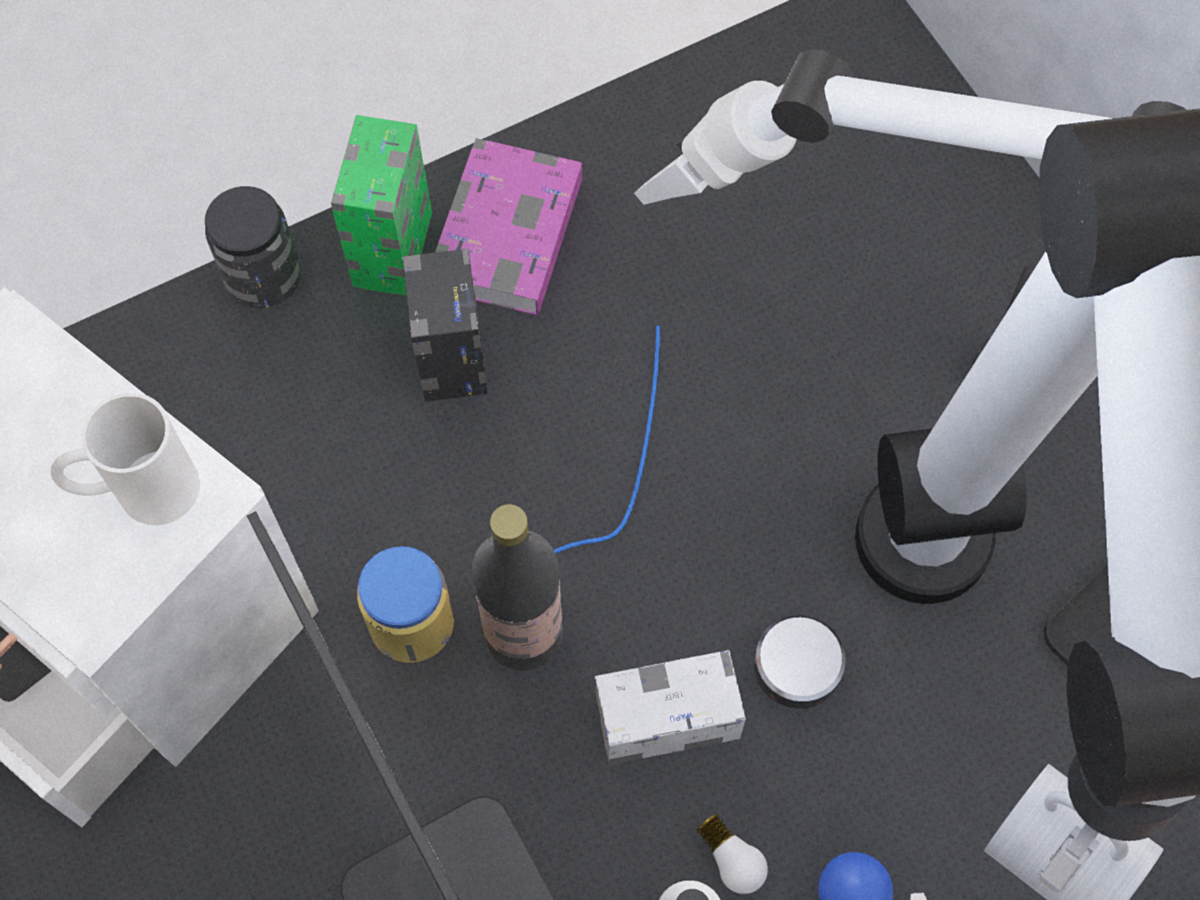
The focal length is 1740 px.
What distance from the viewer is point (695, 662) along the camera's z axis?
1.613m

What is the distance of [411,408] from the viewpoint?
1798 mm

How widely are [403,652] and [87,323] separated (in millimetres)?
514

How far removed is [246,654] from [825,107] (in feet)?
2.372

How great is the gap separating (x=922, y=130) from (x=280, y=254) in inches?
26.39

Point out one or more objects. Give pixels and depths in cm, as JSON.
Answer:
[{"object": "can", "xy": [799, 661], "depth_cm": 165.4}]

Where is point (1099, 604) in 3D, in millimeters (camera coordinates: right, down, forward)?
(490, 151, 1710)

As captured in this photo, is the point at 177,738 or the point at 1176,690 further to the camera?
the point at 177,738

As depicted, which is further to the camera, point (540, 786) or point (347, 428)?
point (347, 428)

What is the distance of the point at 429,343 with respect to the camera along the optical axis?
1.684 metres

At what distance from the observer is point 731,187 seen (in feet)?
6.247

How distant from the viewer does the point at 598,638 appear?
5.576 ft

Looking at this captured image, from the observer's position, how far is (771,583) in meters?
1.722

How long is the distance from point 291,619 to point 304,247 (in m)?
0.435

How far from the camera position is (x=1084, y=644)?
1069mm

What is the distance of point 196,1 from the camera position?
9.935 ft

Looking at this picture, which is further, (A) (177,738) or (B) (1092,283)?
(A) (177,738)

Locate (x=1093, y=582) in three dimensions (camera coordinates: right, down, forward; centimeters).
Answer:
(48.6, 13.1, 171.9)
